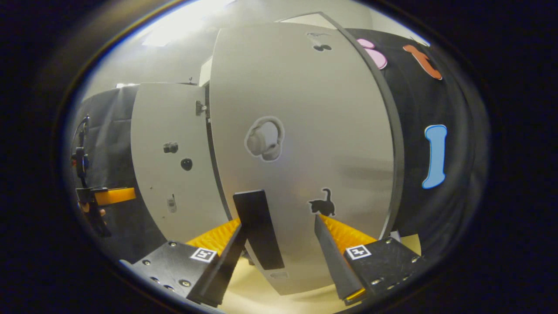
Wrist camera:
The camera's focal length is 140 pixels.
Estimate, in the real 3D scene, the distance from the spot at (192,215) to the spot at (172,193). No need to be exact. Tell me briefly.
Best guess: 105 mm.

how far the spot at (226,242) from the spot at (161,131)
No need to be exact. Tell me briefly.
Best guess: 395 mm.

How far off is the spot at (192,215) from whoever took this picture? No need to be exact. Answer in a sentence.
Its depth is about 353 mm.

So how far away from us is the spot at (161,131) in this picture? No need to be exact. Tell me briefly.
Roughly 287 mm.

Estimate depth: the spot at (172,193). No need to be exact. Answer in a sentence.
I'd estimate 307 mm.

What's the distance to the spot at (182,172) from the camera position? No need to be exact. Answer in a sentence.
The spot at (182,172) sits about 350 mm away.

